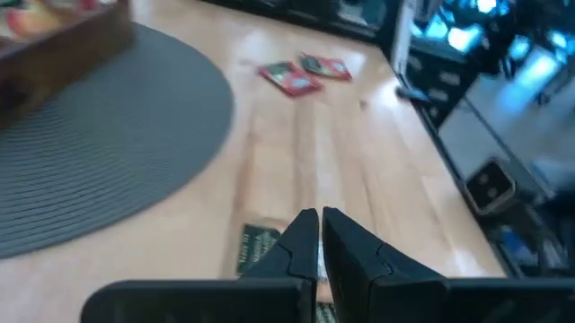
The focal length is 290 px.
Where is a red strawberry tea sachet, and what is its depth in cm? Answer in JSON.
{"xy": [328, 67], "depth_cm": 44.8}
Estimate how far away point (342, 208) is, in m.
0.25
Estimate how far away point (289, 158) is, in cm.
27.9
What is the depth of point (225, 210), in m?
0.22
